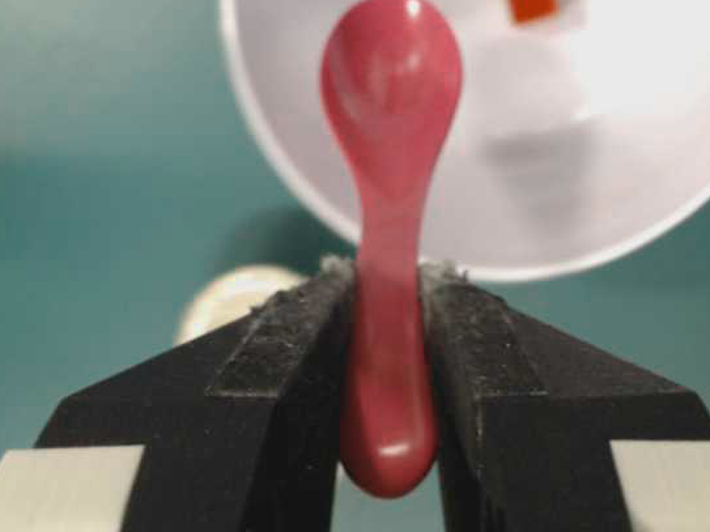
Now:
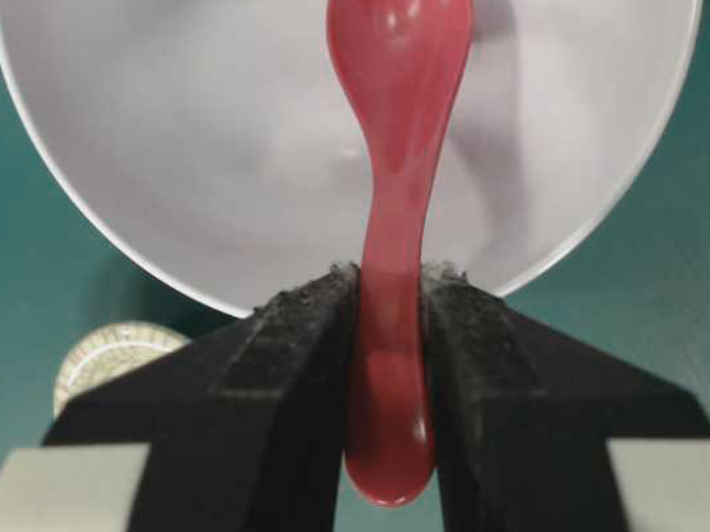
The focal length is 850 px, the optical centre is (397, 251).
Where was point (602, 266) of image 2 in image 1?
[694, 275]
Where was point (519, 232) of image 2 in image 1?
[637, 210]
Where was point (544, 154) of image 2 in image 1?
[662, 154]
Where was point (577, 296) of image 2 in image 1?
[668, 299]
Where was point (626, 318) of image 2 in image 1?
out of view
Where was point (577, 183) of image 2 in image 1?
[691, 172]
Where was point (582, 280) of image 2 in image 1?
[675, 286]
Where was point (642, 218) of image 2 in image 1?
out of view
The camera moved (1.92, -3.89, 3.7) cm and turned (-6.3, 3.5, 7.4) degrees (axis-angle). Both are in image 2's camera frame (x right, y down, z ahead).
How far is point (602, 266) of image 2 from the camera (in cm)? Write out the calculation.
In image 1: (694, 275)
Lens distortion: small
Without the rotation = (694, 275) rotated by (6.3, -3.5, -7.4) degrees = (633, 147)
Parallax in y = 147 - 266 = -119 px
Pixels from centre = 147 - 251 = -104 px
Depth = (focal length * move down - pixels from centre * move ahead) / parallax = (850 * (-3.89) - (-104) * 3.7) / (-119) = (-3306.5 - (-384.8)) / (-119) = -2921.7 / (-119) = 24.6 cm
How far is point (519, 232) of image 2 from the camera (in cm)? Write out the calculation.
In image 1: (637, 210)
Lens distortion: small
Without the rotation = (637, 210) rotated by (6.3, -3.5, -7.4) degrees = (571, 90)
Parallax in y = 90 - 232 = -142 px
Pixels from centre = 90 - 251 = -161 px
Depth = (focal length * move down - pixels from centre * move ahead) / parallax = (850 * (-3.89) - (-161) * 3.7) / (-142) = (-3306.5 - (-595.7)) / (-142) = -2710.8 / (-142) = 19.1 cm
